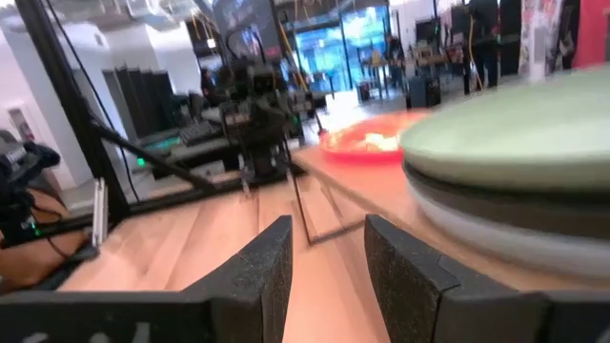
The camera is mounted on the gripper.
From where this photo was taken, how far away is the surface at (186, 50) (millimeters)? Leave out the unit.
5220
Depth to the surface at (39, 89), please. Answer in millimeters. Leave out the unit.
4441
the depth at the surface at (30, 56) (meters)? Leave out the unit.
4.410
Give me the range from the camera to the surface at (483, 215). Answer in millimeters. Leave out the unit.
133
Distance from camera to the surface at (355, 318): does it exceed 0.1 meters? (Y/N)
Y
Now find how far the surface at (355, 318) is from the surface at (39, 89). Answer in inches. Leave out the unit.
228.9
